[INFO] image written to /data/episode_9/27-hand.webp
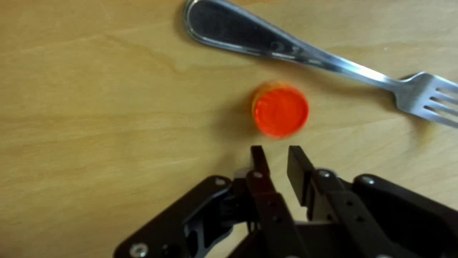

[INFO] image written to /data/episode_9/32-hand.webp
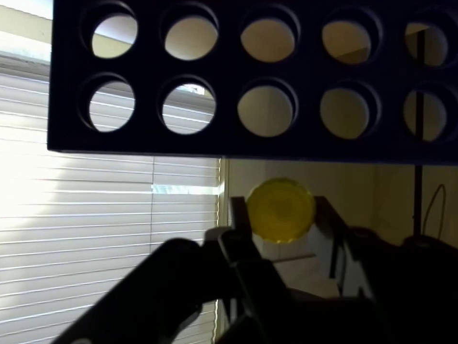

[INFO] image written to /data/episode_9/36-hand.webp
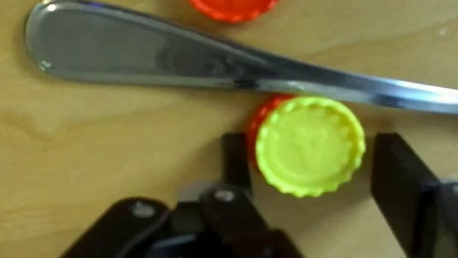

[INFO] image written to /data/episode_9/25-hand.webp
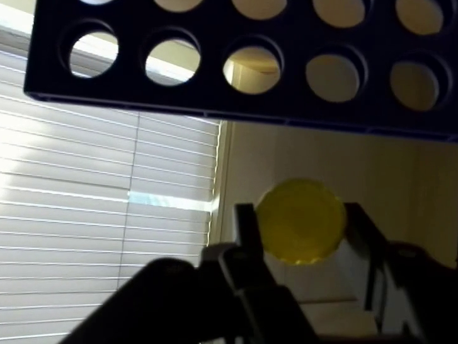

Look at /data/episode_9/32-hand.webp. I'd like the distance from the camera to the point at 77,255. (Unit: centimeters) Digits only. 61.6
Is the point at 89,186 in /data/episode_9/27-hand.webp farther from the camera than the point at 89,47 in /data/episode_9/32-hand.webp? Yes.
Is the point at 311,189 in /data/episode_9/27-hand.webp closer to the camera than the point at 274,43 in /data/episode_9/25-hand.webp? Yes.
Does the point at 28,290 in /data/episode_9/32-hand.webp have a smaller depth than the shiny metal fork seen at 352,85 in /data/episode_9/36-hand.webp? No.
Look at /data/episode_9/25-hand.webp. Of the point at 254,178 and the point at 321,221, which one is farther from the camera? point at 254,178
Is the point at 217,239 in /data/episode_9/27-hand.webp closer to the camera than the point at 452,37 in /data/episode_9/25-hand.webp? Yes.
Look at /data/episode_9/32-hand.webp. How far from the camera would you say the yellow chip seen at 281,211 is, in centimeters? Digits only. 15.6
